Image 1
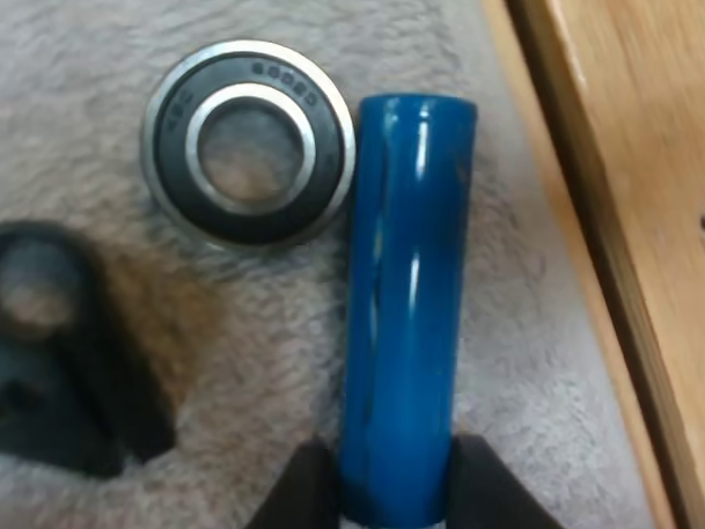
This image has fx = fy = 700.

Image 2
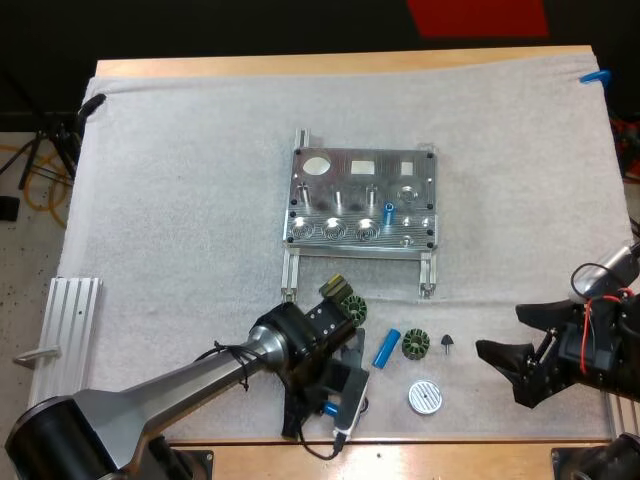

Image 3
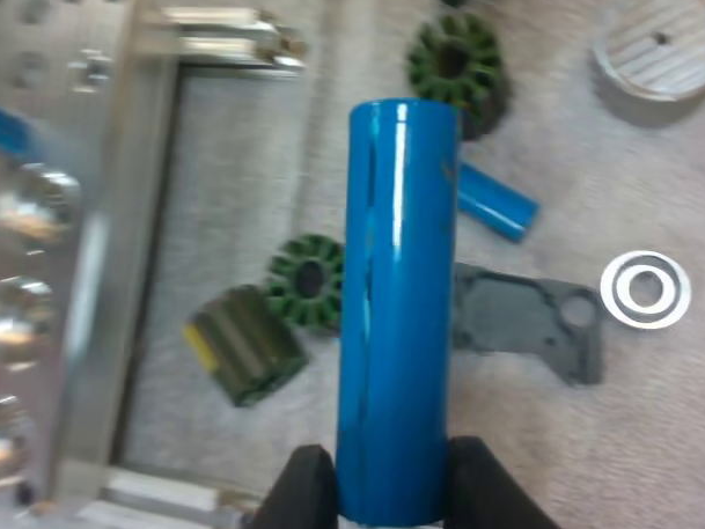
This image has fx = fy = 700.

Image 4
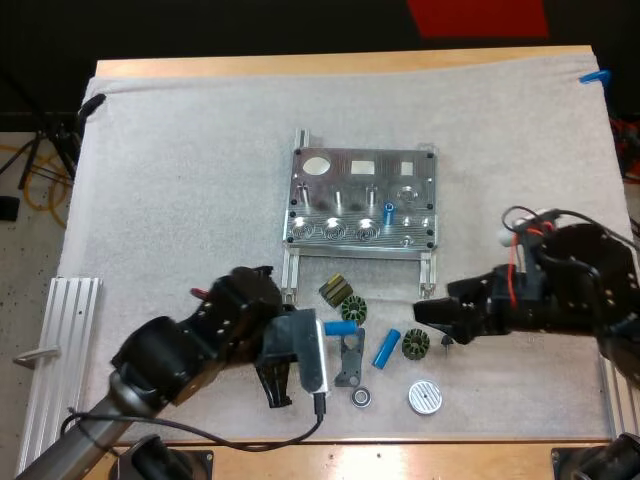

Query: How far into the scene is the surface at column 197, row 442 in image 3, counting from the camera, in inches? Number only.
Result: 12.6
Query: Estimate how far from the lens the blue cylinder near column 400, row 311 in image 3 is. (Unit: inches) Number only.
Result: 3.2
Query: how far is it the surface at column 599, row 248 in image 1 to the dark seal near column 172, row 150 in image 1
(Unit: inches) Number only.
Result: 2.9
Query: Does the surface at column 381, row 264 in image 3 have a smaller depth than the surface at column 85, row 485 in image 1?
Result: yes
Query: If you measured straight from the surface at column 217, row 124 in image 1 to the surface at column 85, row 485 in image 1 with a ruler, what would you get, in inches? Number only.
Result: 2.3
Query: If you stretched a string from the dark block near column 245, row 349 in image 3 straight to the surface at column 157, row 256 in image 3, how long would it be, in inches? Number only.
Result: 3.3
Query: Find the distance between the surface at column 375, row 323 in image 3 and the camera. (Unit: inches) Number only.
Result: 3.3
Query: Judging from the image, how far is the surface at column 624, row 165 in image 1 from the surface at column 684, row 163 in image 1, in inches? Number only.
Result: 0.4
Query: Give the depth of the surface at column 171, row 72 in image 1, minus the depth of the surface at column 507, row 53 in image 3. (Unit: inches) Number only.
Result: -8.3
